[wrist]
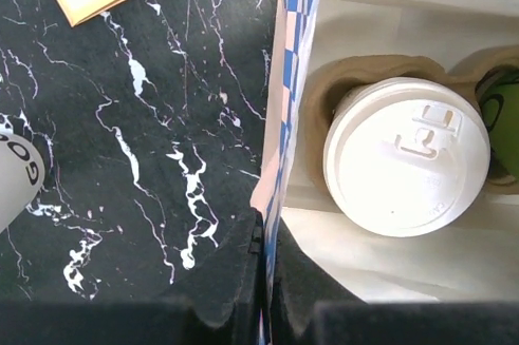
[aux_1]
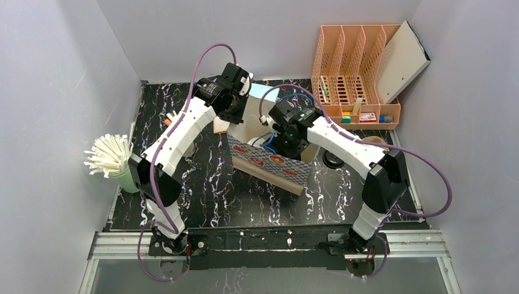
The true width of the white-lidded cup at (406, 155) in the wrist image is 0.089 m.
